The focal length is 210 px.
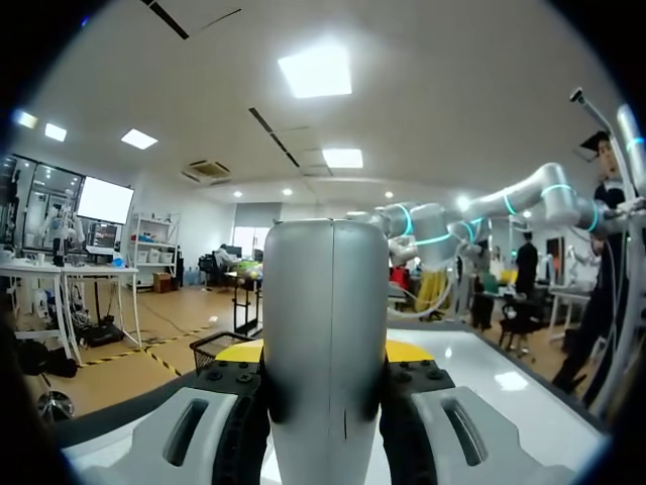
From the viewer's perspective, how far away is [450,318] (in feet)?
6.655

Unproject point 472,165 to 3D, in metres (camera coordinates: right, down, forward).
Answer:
(2.300, -1.353, 2.635)

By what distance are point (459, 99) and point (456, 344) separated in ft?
7.469

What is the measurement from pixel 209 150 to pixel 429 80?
3243mm

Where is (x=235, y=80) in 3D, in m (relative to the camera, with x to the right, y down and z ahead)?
(-0.918, -1.686, 1.468)

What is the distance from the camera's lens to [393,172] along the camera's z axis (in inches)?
137.84

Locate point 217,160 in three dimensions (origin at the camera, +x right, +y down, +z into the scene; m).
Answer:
(-1.992, -1.622, 3.234)

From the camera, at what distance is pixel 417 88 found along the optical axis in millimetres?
1501

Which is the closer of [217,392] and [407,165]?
[217,392]

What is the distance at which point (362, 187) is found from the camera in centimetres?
424.5

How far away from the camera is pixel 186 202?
421.0 centimetres

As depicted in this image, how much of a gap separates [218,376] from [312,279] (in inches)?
2.07

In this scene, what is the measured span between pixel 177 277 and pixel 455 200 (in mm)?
6361

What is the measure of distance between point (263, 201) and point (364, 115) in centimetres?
384.1

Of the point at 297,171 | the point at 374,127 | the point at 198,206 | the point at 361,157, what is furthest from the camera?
the point at 198,206

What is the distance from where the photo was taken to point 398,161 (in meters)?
3.083

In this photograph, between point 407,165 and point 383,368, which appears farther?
point 407,165

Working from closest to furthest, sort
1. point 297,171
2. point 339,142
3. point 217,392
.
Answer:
point 217,392 < point 339,142 < point 297,171

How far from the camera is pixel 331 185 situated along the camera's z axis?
426.5 cm

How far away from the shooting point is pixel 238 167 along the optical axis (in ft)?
11.744

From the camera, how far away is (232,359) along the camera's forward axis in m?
0.077

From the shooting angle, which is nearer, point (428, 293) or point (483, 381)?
point (483, 381)

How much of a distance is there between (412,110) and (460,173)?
177.2 centimetres
